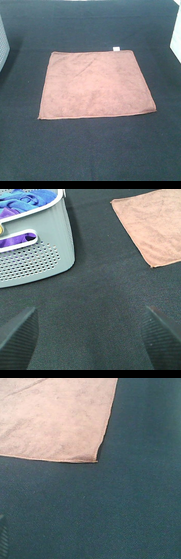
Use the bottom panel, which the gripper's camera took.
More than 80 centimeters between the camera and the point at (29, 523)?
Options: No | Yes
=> No
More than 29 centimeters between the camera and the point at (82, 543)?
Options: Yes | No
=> Yes
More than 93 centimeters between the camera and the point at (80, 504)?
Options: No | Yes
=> No
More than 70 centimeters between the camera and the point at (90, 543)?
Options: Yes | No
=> No
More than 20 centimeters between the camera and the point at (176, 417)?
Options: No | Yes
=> Yes
